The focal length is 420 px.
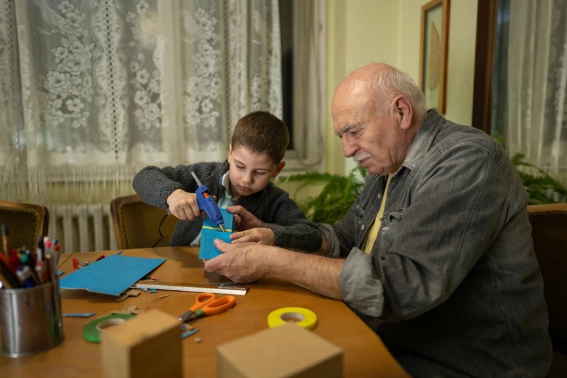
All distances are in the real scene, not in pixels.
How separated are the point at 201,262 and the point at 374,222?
1.98 ft

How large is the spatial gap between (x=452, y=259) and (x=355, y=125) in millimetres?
500

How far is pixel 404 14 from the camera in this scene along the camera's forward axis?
274 cm

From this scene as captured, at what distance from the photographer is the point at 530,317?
104 cm

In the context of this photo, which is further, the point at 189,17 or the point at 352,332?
the point at 189,17

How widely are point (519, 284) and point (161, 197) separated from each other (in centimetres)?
112

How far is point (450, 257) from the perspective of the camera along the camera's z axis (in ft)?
3.10

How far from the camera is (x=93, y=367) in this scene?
2.39 ft

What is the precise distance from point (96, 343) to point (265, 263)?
1.42 feet

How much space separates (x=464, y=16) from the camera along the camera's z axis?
218 cm

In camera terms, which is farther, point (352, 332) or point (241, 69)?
point (241, 69)

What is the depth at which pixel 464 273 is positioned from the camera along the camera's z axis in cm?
96

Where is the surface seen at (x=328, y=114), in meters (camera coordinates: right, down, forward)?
(0.30, -0.50, 2.81)

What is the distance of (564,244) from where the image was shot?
121 centimetres

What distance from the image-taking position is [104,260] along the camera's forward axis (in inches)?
52.4

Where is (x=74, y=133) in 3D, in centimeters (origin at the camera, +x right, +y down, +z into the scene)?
(-119, -32, 239)

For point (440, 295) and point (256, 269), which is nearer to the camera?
point (440, 295)

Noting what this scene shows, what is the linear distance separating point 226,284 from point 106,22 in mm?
1874

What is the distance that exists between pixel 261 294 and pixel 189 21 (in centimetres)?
190

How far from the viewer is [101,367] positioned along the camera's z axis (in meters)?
0.73

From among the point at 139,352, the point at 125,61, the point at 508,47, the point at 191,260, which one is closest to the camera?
the point at 139,352

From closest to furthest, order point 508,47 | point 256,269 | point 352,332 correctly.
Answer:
point 352,332
point 256,269
point 508,47

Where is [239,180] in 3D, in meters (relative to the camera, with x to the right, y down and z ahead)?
(-0.17, -0.03, 1.57)
